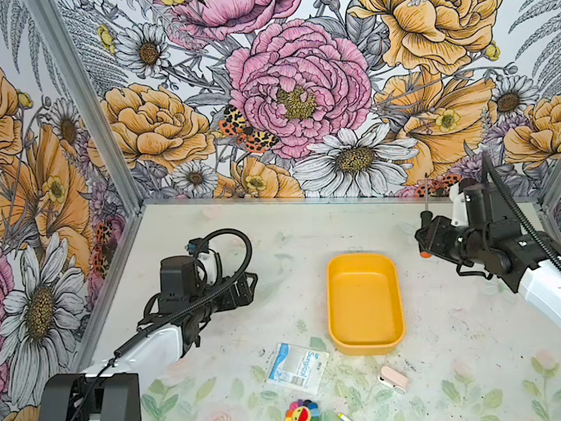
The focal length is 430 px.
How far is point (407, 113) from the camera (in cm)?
106.8
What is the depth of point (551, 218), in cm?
126.5
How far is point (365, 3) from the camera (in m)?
0.879
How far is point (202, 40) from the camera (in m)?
0.926
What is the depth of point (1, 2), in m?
0.761
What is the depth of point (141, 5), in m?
0.878
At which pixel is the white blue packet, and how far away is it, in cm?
(297, 368), 91.4 cm
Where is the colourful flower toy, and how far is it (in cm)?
(301, 417), 84.2 cm
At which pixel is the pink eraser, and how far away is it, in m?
(396, 380), 0.878 m
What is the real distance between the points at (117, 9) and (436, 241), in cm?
78.2
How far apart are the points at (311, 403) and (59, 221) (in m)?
0.658
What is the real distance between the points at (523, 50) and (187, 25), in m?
0.725
